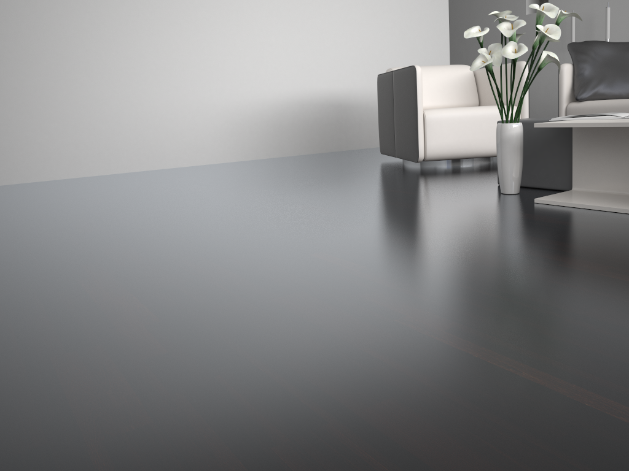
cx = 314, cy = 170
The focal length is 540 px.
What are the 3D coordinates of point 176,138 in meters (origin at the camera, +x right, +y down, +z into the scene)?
(-1.13, -0.26, 4.43)

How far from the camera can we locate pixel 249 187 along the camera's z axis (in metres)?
3.03

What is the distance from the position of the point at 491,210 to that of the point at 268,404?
1494 mm

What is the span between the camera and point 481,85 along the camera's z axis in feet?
13.0

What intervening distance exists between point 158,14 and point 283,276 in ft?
11.5

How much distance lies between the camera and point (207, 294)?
124cm

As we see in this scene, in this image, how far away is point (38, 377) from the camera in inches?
34.3

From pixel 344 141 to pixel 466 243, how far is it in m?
3.83

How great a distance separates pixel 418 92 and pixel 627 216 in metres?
1.69

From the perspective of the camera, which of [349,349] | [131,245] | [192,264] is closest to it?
[349,349]

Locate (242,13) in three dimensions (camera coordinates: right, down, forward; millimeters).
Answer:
(-619, -1365, 4680)

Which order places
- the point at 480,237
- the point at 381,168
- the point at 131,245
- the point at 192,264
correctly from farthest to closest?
the point at 381,168 → the point at 131,245 → the point at 480,237 → the point at 192,264

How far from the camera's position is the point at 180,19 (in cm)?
438

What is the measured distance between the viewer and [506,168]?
235 cm

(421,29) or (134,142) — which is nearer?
(134,142)

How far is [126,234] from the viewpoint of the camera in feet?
6.34

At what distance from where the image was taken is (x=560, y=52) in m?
6.49

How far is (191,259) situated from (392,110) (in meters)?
2.53

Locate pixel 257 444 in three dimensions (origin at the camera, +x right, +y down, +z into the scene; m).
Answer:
(-0.07, 0.34, 0.67)

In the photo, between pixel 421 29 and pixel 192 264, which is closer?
pixel 192 264

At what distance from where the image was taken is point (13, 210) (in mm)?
2629

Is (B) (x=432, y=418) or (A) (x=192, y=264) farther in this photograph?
(A) (x=192, y=264)

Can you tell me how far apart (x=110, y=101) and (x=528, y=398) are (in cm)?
394
